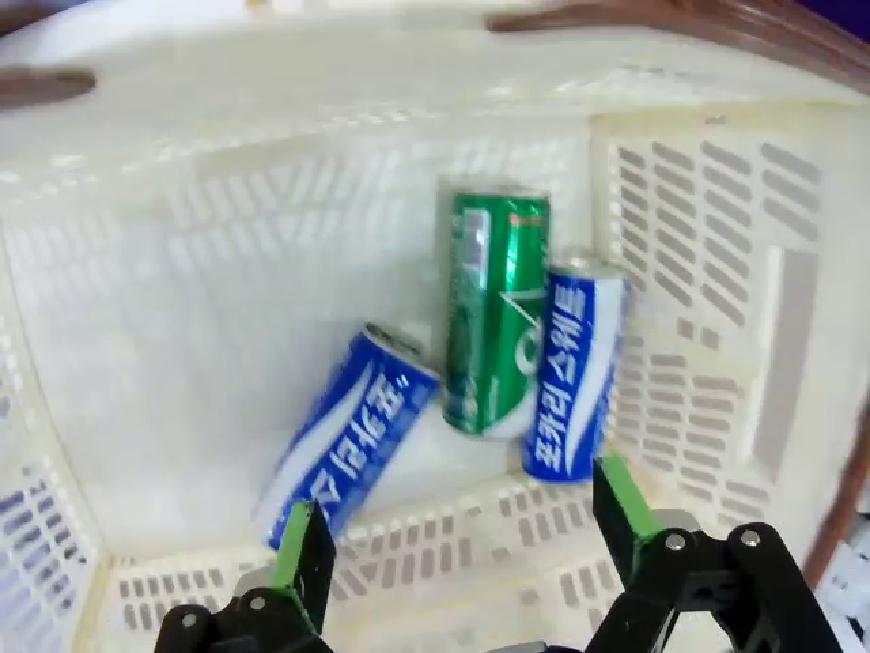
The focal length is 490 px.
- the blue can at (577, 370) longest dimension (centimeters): 13.2
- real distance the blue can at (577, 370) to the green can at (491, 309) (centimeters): 6.5
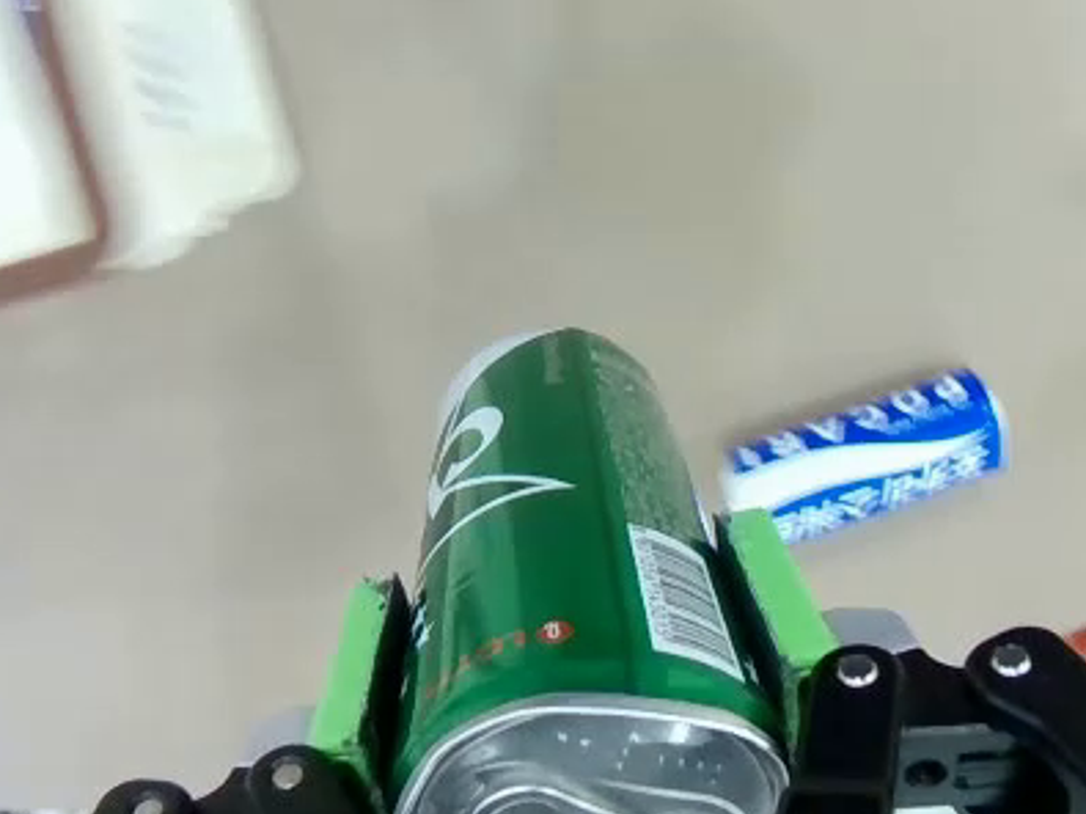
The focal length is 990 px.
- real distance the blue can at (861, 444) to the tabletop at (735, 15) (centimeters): 20.6
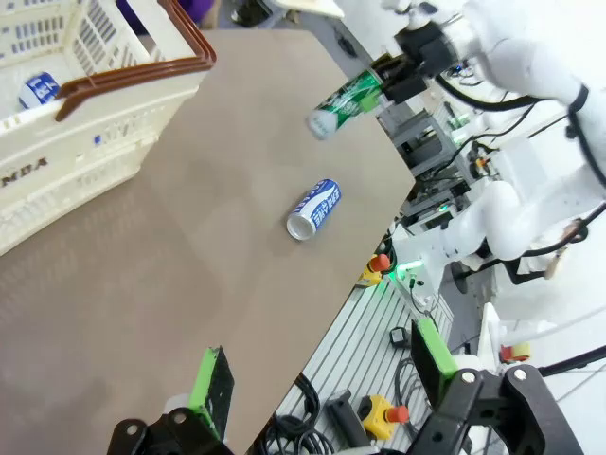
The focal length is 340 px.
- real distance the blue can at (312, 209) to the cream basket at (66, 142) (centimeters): 38.5
